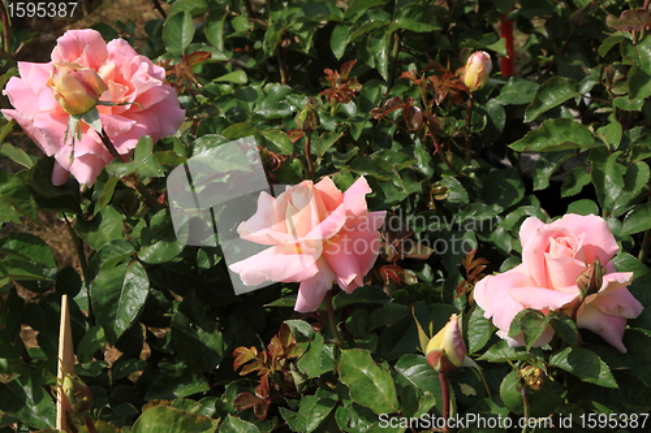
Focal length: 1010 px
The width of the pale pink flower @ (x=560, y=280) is 97 mm.
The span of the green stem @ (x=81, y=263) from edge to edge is 7 mm.
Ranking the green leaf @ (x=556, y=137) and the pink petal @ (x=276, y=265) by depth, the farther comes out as the green leaf.
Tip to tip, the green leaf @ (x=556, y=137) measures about 66 mm.
